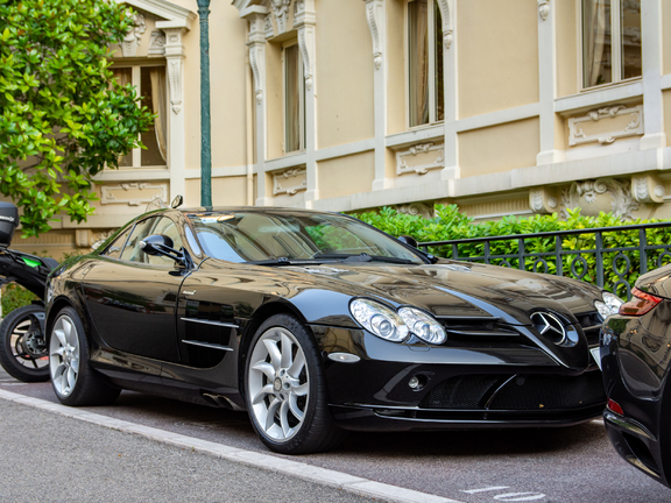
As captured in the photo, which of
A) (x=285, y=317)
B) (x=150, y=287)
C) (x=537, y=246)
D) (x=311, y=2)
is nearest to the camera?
(x=285, y=317)

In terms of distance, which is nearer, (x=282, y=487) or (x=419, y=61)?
(x=282, y=487)

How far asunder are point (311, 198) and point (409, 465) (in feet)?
38.8

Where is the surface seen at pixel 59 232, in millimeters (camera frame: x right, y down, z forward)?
(-5743, -401, 19308)

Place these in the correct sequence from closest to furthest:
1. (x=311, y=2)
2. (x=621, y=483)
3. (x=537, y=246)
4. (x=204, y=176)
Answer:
(x=621, y=483)
(x=537, y=246)
(x=204, y=176)
(x=311, y=2)

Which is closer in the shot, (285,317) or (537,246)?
(285,317)

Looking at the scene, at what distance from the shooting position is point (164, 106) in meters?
19.5

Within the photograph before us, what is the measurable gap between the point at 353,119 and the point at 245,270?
10371mm

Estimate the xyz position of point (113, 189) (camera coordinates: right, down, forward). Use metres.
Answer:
(-4.58, -1.29, 19.11)

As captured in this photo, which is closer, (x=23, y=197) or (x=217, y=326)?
(x=217, y=326)

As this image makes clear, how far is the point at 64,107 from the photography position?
17000 millimetres

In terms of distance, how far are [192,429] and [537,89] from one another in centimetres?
784

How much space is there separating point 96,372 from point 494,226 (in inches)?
175

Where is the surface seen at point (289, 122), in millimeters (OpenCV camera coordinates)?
(-886, -2478, 17854)

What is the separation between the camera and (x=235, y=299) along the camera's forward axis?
207 inches

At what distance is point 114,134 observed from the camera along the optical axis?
17271mm

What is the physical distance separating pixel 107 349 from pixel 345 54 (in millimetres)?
10241

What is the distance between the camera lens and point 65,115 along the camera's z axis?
55.3 feet

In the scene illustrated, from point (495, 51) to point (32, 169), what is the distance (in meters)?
10.4

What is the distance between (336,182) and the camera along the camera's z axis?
15852 millimetres

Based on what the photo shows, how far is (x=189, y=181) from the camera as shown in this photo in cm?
1883

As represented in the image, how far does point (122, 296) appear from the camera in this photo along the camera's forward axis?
6.31 m

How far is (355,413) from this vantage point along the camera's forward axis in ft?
14.9
